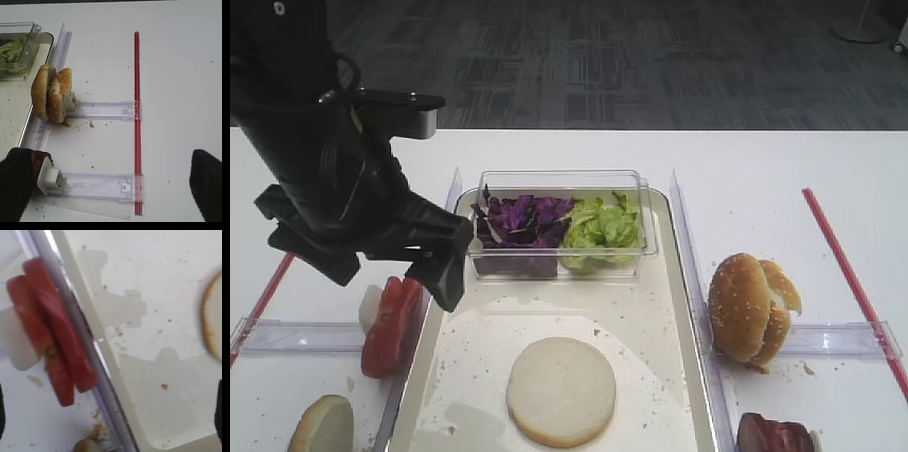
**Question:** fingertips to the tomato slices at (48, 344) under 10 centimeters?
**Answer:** yes

